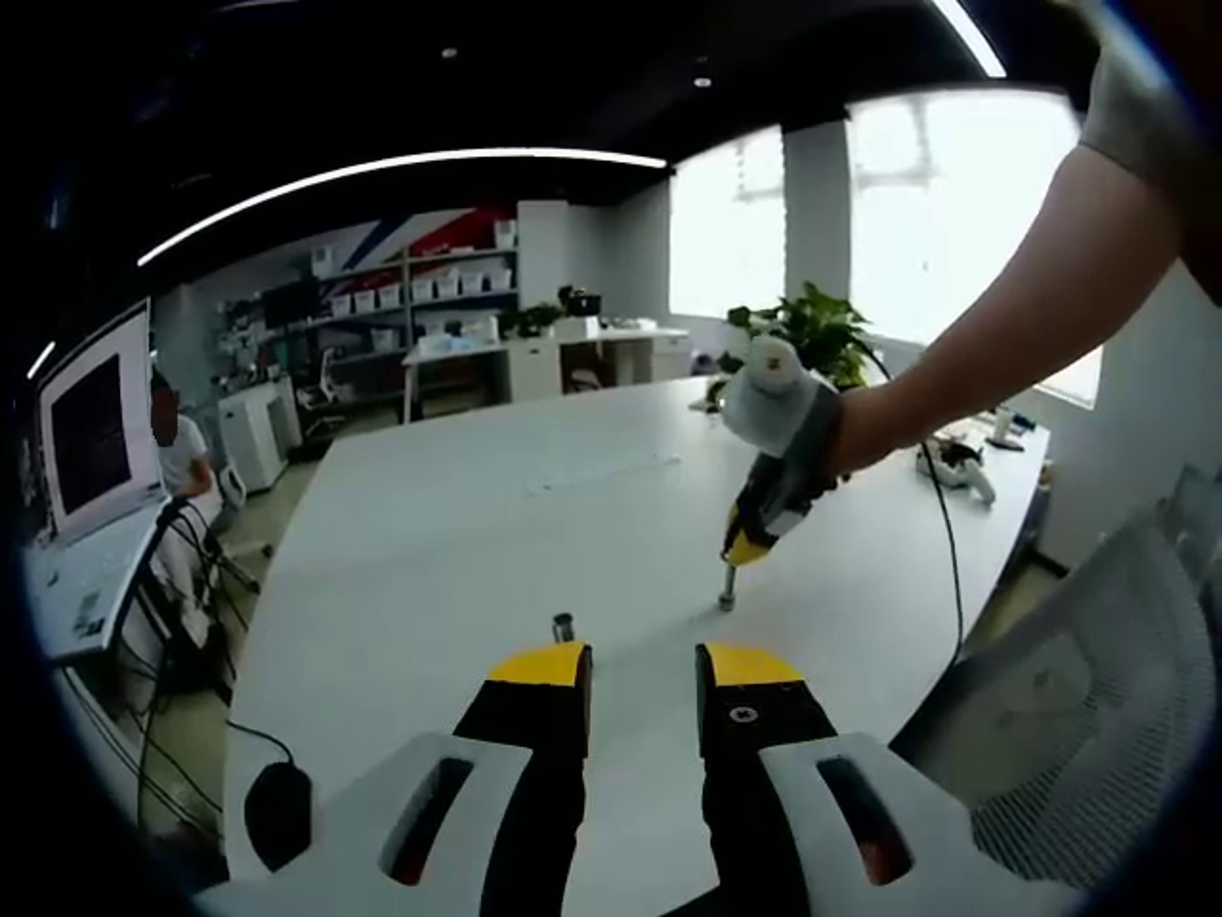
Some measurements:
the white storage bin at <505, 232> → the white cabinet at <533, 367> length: 3190 mm.
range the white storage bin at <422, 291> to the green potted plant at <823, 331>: 5236 mm.
